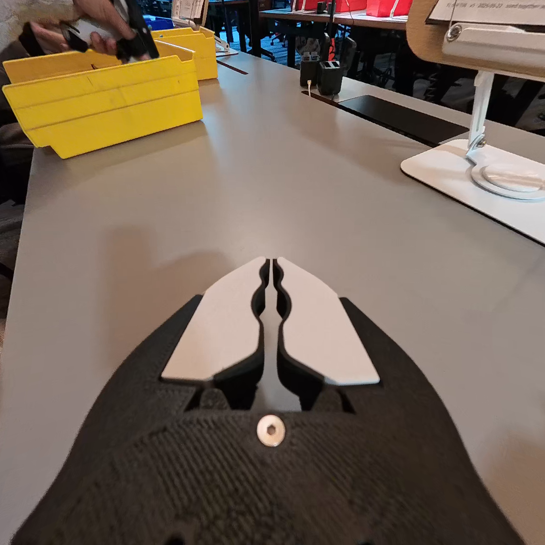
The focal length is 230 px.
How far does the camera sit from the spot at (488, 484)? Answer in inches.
5.0 in
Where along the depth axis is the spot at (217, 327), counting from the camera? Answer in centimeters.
8.1 cm
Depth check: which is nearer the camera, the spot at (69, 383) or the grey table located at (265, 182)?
the spot at (69, 383)
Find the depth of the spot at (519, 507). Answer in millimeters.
121 mm
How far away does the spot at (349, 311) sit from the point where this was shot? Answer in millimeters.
90 mm
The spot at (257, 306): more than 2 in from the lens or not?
yep
